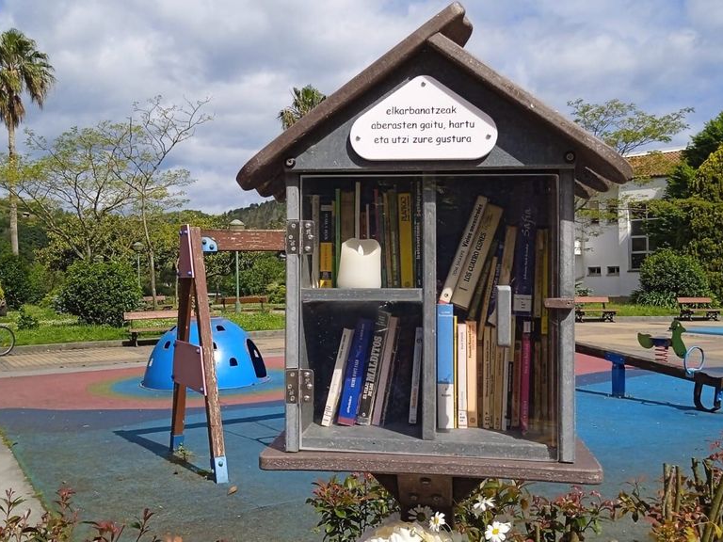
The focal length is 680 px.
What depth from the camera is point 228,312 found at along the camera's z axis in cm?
2572

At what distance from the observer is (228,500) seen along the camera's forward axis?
15.3 feet

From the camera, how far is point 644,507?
116 inches

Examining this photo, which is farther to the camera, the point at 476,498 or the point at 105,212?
the point at 105,212

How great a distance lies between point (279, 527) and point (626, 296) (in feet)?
113

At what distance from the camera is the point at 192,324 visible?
1125 centimetres

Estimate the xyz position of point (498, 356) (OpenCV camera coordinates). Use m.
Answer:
(0.47, 0.29, 2.38)

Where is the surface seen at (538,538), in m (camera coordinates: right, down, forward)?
(0.66, 1.00, 2.59)

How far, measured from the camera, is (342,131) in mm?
2259

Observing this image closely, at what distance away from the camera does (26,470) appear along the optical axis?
5393mm

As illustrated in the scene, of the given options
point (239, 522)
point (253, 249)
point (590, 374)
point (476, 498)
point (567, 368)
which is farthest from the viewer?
point (590, 374)

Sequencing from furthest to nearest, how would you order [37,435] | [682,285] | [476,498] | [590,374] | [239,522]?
[682,285], [590,374], [37,435], [239,522], [476,498]

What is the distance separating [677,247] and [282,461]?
32.7 metres

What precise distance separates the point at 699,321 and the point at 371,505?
2477 cm

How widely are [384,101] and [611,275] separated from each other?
122 feet

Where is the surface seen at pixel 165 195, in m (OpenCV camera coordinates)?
(-8.37, -3.23, 28.88)

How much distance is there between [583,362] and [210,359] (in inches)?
345

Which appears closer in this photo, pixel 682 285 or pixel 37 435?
pixel 37 435

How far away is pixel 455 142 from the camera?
7.23 feet

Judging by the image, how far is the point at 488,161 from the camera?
221 centimetres

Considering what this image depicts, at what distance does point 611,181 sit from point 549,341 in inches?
23.7

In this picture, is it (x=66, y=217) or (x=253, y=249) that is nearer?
(x=253, y=249)

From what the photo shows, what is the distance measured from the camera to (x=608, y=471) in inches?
206
